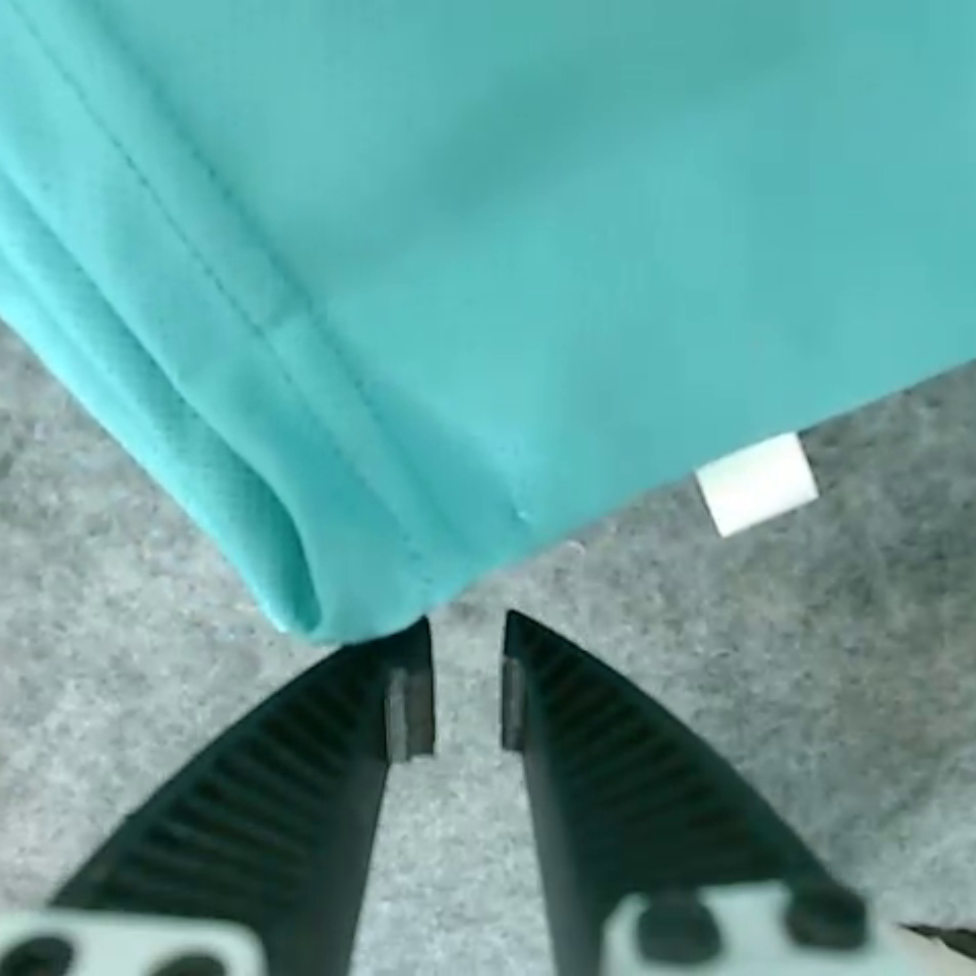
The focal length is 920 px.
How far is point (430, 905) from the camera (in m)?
0.162
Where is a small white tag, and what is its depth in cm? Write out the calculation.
Pixel: (757, 486)
Endpoints: (706, 505), (811, 461)
Span in pixels = sqrt((811 - 706)^2 + (505 - 461)^2) = 114 px
Actual span ≈ 1.5 cm
Depth = focal length * actual span / span in pixels = 920 * 1.5 / 114 = 12.1 cm
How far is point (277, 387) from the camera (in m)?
0.104
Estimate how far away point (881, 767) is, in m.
0.162
